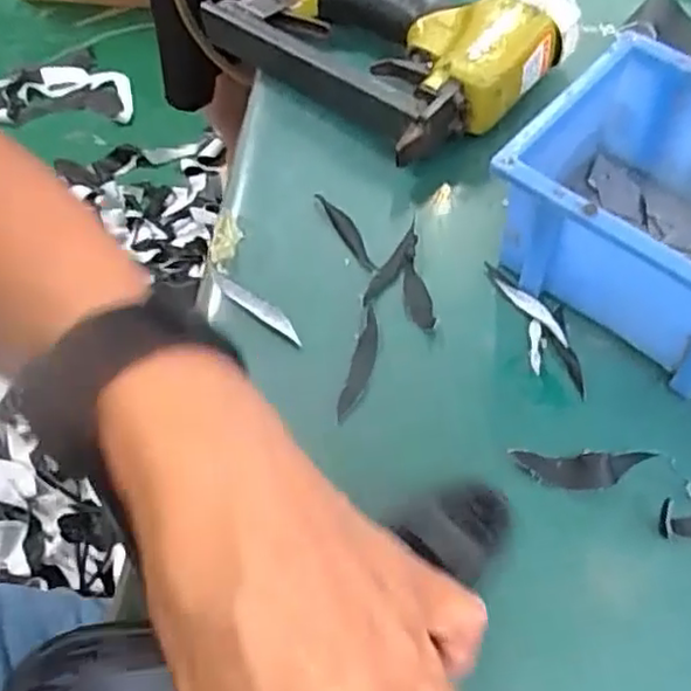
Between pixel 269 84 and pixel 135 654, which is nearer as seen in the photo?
pixel 135 654

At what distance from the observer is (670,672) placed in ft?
0.954

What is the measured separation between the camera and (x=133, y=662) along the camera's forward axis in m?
0.261

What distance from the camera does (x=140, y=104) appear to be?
1.600 metres

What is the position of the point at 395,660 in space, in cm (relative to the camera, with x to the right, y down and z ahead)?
(1.4, 8.5, 20.2)

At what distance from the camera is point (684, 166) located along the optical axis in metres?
0.402

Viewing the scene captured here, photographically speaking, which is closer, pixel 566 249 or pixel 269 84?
pixel 566 249

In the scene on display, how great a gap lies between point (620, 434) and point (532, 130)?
14.5 cm

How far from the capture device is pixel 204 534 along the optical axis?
0.188 metres

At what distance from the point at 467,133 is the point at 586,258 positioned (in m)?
0.138

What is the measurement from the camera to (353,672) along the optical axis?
189 mm

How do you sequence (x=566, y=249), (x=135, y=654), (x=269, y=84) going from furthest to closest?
(x=269, y=84) → (x=566, y=249) → (x=135, y=654)

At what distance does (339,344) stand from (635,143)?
0.199 meters

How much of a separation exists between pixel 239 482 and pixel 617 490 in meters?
0.199

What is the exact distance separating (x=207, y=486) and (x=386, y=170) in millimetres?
282

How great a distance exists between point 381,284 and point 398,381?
0.188 feet

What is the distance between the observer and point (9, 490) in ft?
3.435

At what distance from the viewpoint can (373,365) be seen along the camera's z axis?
37.1 centimetres

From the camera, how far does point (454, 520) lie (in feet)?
0.919

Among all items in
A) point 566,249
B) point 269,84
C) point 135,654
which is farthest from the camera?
point 269,84

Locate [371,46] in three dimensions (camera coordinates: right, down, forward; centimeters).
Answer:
(1.8, -18.9, 47.9)

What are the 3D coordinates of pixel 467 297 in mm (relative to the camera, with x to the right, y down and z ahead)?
(65, -25, 393)
